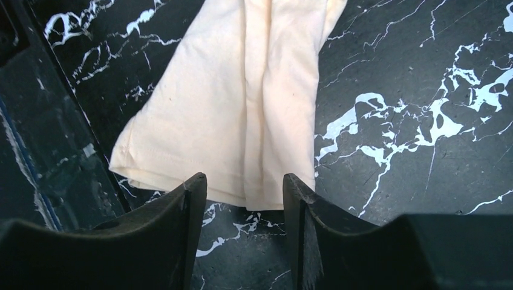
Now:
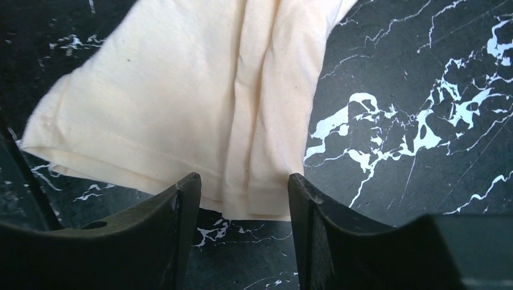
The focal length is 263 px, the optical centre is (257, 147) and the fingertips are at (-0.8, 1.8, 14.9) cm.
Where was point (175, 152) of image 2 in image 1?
[209, 161]
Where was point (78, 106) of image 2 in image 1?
[141, 136]
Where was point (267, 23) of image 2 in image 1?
[263, 49]
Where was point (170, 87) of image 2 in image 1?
[202, 112]
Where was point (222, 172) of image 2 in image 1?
[243, 172]
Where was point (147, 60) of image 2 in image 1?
[183, 96]
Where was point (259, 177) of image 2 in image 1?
[271, 172]
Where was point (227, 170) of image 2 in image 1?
[246, 170]
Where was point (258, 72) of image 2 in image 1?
[260, 89]
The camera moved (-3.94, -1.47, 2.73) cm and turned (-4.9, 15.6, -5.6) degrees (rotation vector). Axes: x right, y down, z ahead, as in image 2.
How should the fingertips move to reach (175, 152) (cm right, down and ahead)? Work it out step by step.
Match in image 1: (209, 161)
Lens distortion: small
Without the rotation = (209, 161) rotated by (4.9, -15.6, 5.6) degrees = (129, 130)
Parallax in x = 129 - 175 = -46 px
Pixels from centre = 129 - 257 = -128 px
Depth = (focal length * move right - pixels from centre * move ahead) / parallax = (263 * (-3.94) - (-128) * 2.73) / (-46) = (-1036.22 - (-349.44)) / (-46) = -686.78 / (-46) = 14.9 cm
Right of the camera = (x - centre x) * depth / focal length = (175 - 257) * 14.9 / 263 = -4.6 cm
Down from the camera = (y - centre y) * depth / focal length = (152 - 147) * 14.9 / 263 = 0.3 cm
From the fingertips = (right, down, depth) - fingertips = (-4.6, 0.3, 14.9) - (-0.8, 1.8, 14.9) = (-3.8, -1.5, 0.0) cm
Between the fingers? maybe
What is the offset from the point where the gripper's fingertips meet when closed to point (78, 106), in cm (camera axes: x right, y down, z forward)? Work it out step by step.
Match in image 1: (141, 136)
Lens distortion: small
Without the rotation = (141, 136) rotated by (4.9, -15.6, 5.6) degrees = (42, 92)
Parallax in x = 42 - 78 = -36 px
Pixels from centre = 42 - 257 = -215 px
Depth = (focal length * move right - pixels from centre * move ahead) / parallax = (263 * (-3.94) - (-215) * 2.73) / (-36) = (-1036.22 - (-586.95)) / (-36) = -449.27 / (-36) = 12.5 cm
Right of the camera = (x - centre x) * depth / focal length = (78 - 257) * 12.5 / 263 = -8.5 cm
Down from the camera = (y - centre y) * depth / focal length = (106 - 147) * 12.5 / 263 = -1.9 cm
From the fingertips = (right, down, depth) - fingertips = (-8.5, -1.9, 12.5) - (-0.8, 1.8, 14.9) = (-7.7, -3.7, -2.4) cm
Between the fingers? no
